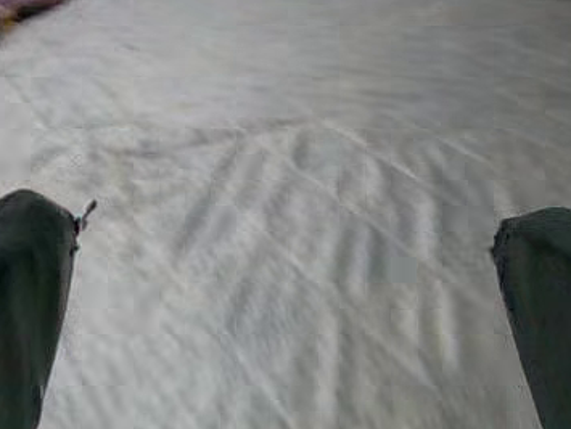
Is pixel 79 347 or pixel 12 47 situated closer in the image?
pixel 79 347

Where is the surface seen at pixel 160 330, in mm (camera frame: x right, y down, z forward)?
(-90, 83, 466)

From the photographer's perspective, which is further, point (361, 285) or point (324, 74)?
point (324, 74)

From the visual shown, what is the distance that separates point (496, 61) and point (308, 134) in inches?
15.60

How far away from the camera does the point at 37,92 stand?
0.81 meters

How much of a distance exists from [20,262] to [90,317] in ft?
1.38

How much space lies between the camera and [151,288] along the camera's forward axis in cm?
50.2

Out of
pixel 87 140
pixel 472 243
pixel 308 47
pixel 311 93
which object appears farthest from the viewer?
pixel 308 47

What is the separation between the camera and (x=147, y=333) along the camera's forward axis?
0.46 m

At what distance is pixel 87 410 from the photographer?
1.315 ft

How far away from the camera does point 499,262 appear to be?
0.11 metres

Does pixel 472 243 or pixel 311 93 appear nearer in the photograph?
pixel 472 243

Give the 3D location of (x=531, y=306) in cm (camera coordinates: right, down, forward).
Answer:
(3.5, 1.3, 9.5)

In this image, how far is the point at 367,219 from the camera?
0.61 meters

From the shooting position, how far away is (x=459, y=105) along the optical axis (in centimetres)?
84.9

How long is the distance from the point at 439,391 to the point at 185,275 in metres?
0.21

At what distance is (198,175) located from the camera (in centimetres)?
65.4

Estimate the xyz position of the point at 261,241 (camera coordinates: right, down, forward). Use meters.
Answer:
(-0.022, 0.024, 0.564)

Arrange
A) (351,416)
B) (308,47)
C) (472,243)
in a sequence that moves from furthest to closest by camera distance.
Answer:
(308,47), (472,243), (351,416)

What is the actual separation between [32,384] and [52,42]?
983mm

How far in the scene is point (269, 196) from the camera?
0.63 m

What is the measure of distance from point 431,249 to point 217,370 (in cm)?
22.9
